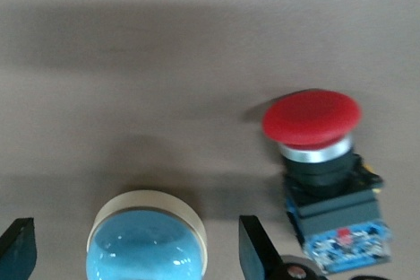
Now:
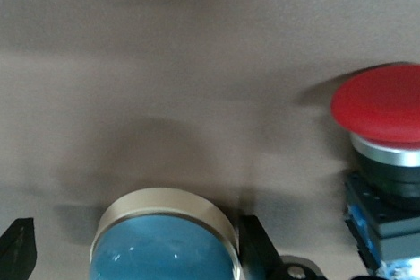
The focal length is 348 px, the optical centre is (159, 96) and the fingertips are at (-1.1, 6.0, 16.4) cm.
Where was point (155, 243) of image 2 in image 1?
[138, 232]
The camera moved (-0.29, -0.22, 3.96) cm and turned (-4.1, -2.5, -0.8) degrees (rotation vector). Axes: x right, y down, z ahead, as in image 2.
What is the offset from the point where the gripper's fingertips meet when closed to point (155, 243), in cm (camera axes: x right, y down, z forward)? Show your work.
In image 1: (138, 232)
Lens distortion: small
Without the rotation = (138, 232) rotated by (4.1, 2.5, 0.8) degrees = (152, 204)
Shift in y = 204 - 243 = -39 px
Pixels from centre = 204 - 96 = 108 px
Depth = (focal length * move down - pixels from centre * move ahead) / shift = (348 * (-0.22) - 108 * 3.96) / (-39) = (-76.56 - 427.68) / (-39) = -504.24 / (-39) = 12.9 cm
Right of the camera = (x - centre x) * depth / focal length = (155 - 159) * 12.9 / 348 = -0.1 cm
Down from the camera = (y - centre y) * depth / focal length = (243 - 96) * 12.9 / 348 = 5.4 cm
From the fingertips = (right, down, depth) - fingertips = (-0.1, 5.4, 12.9) - (-1.1, 6.0, 16.4) = (1.0, -0.6, -3.5) cm
Between the fingers? maybe
